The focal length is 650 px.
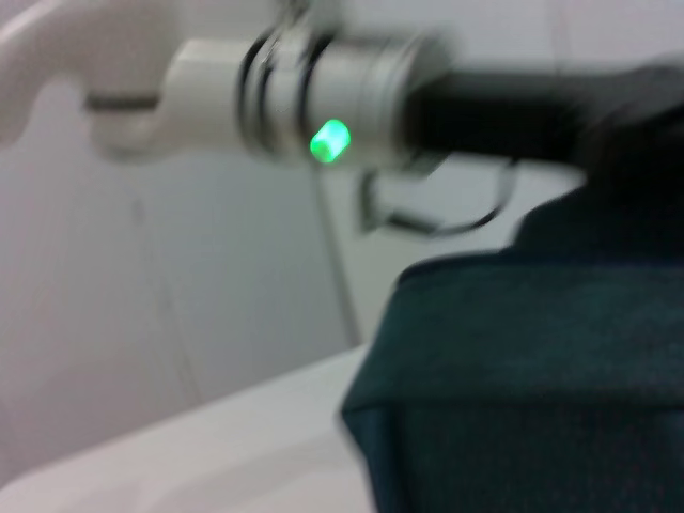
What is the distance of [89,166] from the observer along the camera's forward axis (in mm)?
1076

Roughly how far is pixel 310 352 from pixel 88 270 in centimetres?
42.2

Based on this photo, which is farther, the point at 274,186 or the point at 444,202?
the point at 274,186

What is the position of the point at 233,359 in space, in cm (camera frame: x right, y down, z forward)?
(-21.7, 19.0, 121.5)

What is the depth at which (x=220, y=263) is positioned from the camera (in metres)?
1.152

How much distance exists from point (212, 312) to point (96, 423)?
306 millimetres

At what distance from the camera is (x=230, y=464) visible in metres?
0.584

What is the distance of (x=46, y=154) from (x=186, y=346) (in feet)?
1.333

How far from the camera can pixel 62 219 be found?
3.603 feet

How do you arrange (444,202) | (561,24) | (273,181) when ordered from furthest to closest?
1. (273,181)
2. (444,202)
3. (561,24)

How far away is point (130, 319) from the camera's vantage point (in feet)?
3.829

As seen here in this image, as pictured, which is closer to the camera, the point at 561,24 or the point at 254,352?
the point at 561,24

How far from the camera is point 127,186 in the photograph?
1.093 meters

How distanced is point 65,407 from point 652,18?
3.703 ft

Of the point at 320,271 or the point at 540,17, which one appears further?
the point at 320,271

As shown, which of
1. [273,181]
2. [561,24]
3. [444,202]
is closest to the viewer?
[561,24]

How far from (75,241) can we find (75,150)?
15.6 cm

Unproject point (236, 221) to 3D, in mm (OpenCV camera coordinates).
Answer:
(-198, -65, 1134)

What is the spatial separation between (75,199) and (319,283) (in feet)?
1.438

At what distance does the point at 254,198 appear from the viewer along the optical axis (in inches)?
44.36

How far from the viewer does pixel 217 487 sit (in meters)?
0.553

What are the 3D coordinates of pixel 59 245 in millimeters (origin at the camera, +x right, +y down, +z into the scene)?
(-494, -23, 1112)

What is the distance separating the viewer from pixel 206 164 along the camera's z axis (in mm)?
1101
